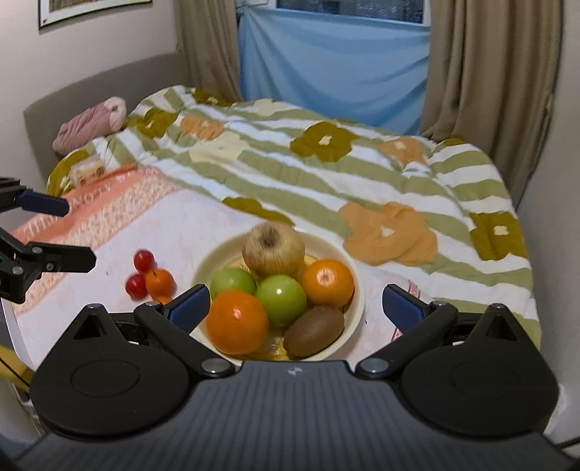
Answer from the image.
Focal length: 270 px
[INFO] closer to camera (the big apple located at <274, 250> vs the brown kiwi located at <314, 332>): brown kiwi
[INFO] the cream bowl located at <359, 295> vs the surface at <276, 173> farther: surface at <276, 173>
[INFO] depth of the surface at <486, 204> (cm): 73.3
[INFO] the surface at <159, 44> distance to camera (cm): 131.3
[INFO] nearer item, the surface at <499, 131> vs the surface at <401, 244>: surface at <401, 244>
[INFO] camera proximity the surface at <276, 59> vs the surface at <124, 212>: surface at <124, 212>
